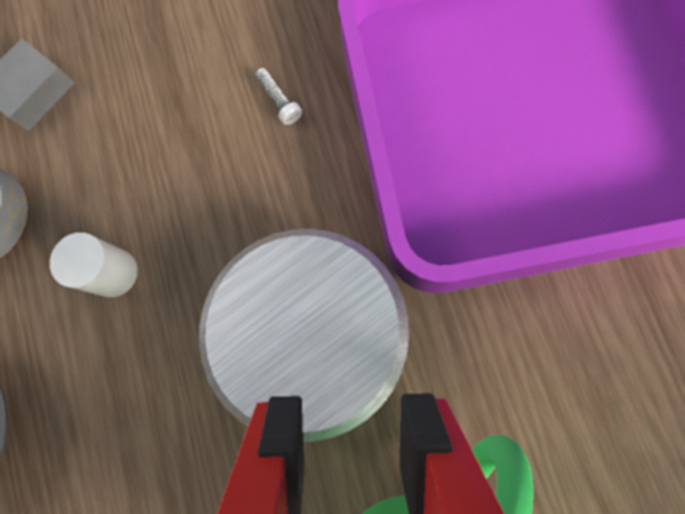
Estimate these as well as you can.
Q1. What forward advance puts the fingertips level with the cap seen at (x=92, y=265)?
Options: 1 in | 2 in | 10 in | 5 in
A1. 5 in

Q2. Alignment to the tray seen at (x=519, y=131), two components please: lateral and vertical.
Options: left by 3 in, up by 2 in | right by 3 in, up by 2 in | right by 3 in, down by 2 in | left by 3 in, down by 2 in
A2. right by 3 in, up by 2 in

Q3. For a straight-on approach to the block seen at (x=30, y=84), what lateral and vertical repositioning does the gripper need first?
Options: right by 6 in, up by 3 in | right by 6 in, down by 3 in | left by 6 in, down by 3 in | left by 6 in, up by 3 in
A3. left by 6 in, up by 3 in

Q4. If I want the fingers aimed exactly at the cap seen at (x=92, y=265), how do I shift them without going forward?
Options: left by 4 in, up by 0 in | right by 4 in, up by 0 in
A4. left by 4 in, up by 0 in

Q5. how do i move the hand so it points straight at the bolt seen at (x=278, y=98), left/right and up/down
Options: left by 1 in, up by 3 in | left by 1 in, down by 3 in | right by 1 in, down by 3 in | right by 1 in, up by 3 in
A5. left by 1 in, up by 3 in

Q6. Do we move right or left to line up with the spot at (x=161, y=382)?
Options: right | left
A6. left

